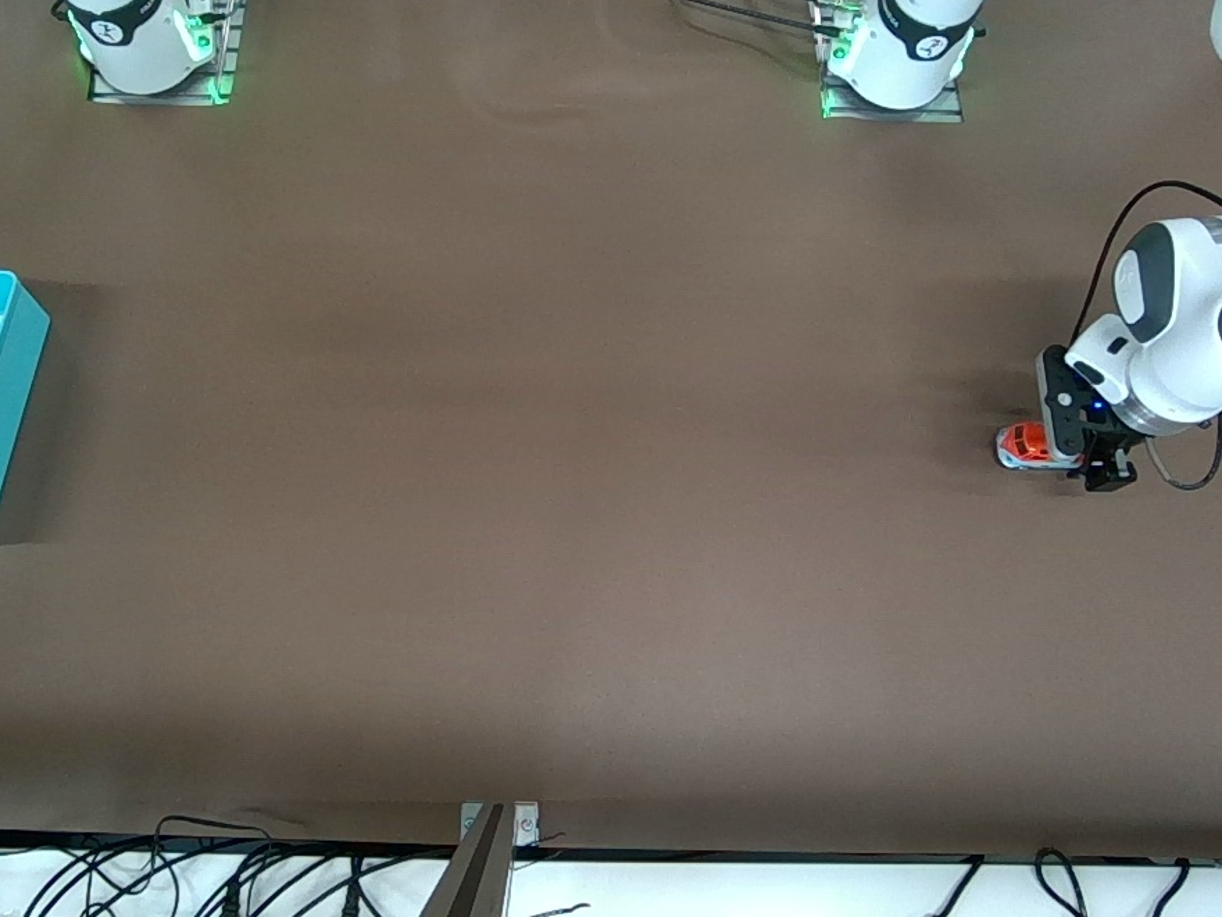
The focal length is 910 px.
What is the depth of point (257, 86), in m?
1.261
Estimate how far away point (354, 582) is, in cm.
104.1
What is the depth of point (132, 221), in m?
1.190
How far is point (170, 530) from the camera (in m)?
1.060
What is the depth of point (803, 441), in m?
1.092
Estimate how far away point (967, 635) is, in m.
1.023
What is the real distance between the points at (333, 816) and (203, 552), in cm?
32.8
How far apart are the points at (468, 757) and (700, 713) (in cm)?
25.8
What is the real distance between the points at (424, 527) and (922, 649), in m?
0.580
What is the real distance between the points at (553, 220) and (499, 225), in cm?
7.2
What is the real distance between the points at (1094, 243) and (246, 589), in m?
1.152
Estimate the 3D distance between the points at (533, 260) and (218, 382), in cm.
42.5
